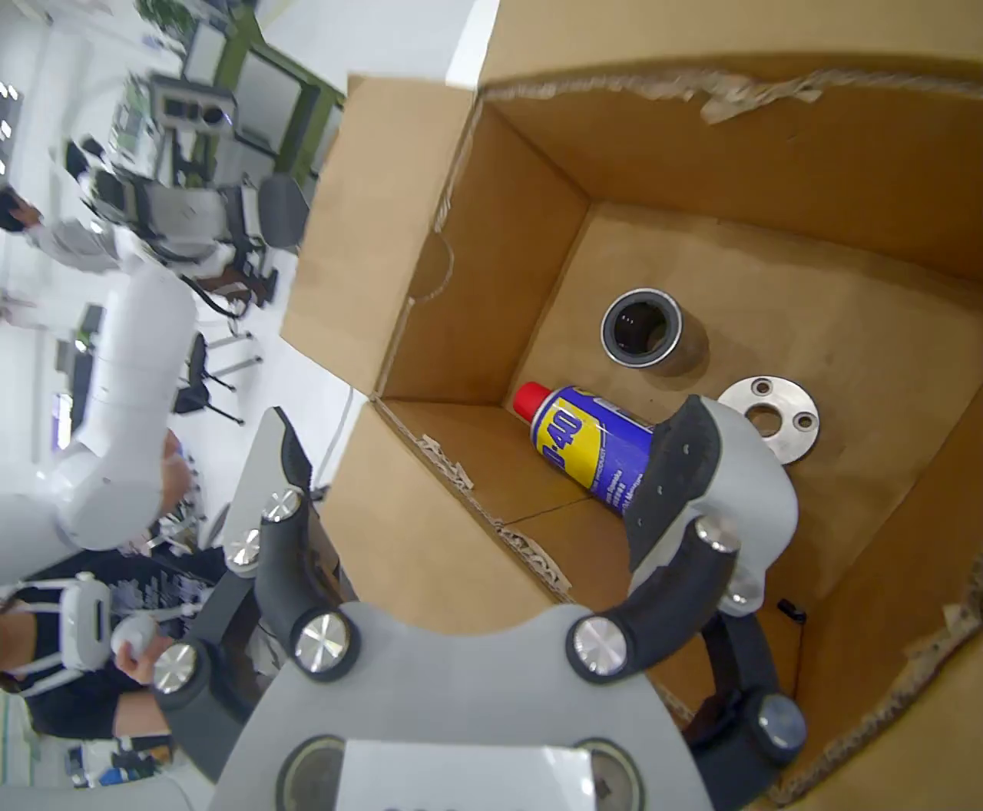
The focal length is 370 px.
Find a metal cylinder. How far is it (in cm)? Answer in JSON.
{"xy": [647, 330], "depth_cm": 25.3}
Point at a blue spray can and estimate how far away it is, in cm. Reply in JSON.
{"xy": [581, 431], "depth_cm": 24.8}
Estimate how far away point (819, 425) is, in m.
0.188
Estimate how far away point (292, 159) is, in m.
1.424
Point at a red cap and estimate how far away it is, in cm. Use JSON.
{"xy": [531, 395], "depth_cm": 30.0}
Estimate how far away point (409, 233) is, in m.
0.252
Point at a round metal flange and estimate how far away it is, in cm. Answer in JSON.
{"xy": [779, 395], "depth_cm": 19.9}
